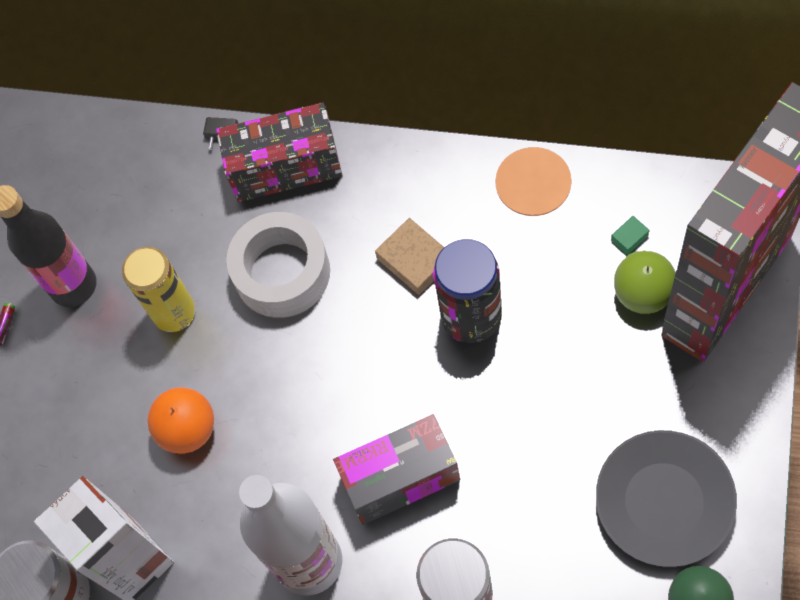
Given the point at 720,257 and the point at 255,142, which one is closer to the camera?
the point at 720,257

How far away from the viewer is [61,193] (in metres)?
1.68

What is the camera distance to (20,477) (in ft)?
5.06

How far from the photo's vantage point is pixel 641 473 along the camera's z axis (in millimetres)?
1473

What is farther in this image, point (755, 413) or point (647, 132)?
point (647, 132)

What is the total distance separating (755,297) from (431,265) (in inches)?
14.71

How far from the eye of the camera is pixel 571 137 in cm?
190.5

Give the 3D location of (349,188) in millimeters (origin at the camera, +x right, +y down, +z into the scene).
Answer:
(-62, -136, 1645)

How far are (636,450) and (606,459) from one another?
3.6 cm

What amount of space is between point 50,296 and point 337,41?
504mm

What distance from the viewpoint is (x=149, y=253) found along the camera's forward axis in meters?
1.49

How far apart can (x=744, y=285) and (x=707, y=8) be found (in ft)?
1.17

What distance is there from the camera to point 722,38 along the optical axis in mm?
1624

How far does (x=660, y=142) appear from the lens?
1.88 meters

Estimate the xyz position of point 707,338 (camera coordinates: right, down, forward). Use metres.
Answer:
(0.333, 0.042, 1.455)

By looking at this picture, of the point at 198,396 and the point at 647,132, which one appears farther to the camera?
the point at 647,132

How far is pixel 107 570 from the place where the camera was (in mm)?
1358
